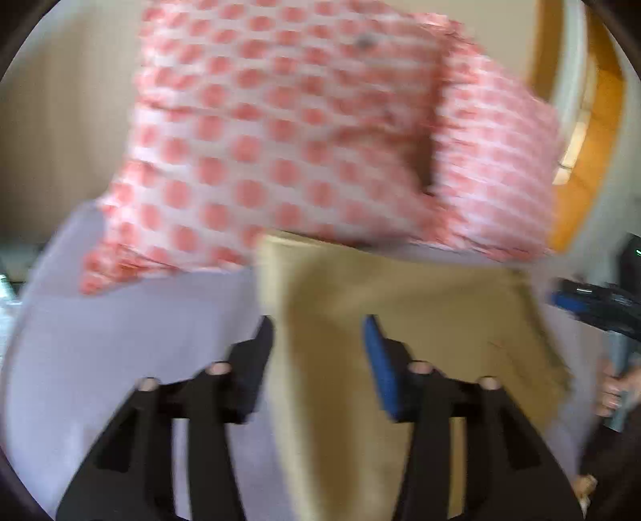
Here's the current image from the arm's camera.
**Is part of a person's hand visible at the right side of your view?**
Yes, part of a hand is visible at the right side.

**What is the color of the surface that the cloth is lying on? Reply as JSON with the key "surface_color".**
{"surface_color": "lavender"}

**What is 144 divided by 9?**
144 divided by 9 is 16.

**Please tell me the depth of point (212, 71) as seen from the camera. A rough figure will do.**
8 inches

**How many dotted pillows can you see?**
There are two dotted pillows.

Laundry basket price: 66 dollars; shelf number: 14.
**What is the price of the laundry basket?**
The laundry basket costs 66 dollars.

